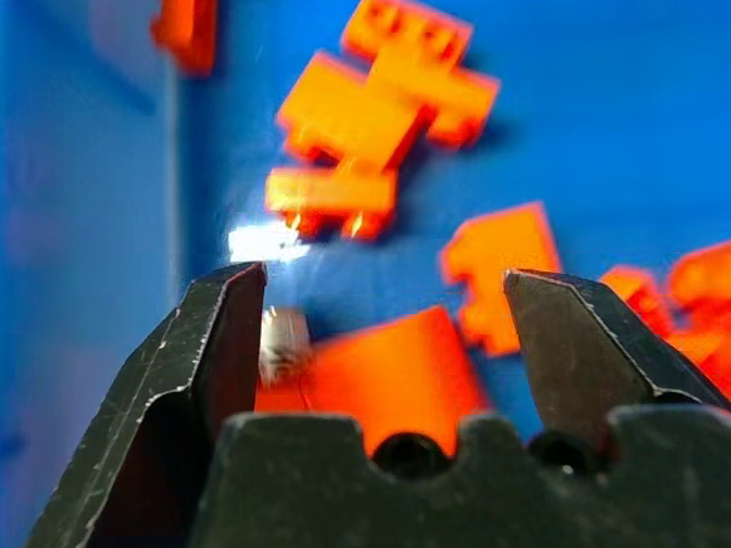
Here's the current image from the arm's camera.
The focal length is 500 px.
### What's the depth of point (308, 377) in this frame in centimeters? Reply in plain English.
Its depth is about 12.1 centimeters.

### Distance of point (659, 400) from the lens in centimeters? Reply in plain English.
Roughly 6.4 centimeters.

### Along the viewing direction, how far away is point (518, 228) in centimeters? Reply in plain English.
It's 11.5 centimeters away.

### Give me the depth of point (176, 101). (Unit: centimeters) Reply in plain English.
Point (176, 101) sits about 13.7 centimeters away.

